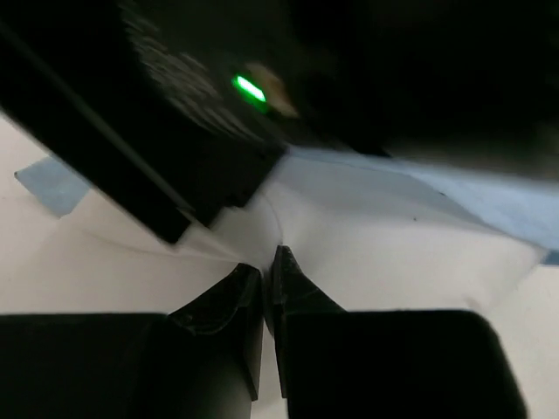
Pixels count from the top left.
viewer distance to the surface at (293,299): 86mm
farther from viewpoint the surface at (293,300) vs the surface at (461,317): the surface at (293,300)
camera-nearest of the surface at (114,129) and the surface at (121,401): the surface at (121,401)
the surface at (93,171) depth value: 86mm
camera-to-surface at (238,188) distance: 98mm
